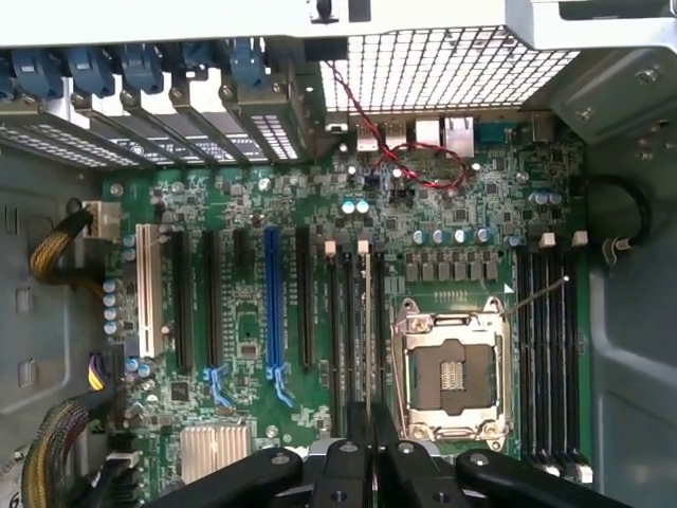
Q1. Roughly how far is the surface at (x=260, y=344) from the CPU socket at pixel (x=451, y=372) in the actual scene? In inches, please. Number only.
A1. 5.0

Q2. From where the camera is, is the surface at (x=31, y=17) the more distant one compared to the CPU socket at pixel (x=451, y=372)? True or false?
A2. False

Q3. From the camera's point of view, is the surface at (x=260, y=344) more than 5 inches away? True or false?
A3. True

